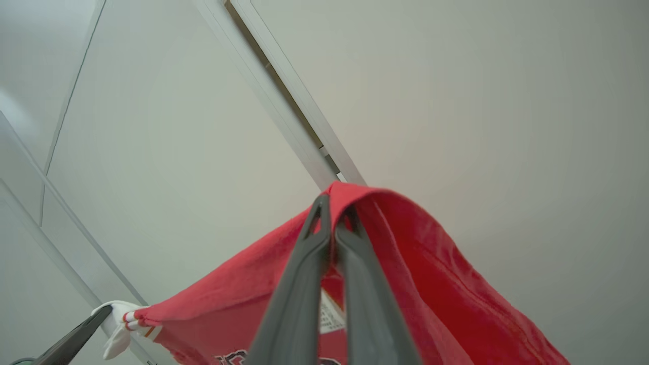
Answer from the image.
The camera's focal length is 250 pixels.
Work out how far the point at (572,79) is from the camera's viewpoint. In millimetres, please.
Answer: Roughly 289 millimetres from the viewpoint.
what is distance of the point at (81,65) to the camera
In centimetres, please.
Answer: About 55.9 centimetres from the camera.
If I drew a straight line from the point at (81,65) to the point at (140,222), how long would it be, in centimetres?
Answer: Just about 43.3 centimetres.
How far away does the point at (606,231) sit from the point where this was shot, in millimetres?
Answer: It's about 327 millimetres away.
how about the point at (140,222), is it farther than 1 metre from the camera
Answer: no
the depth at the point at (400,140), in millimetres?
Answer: Close to 390 millimetres.
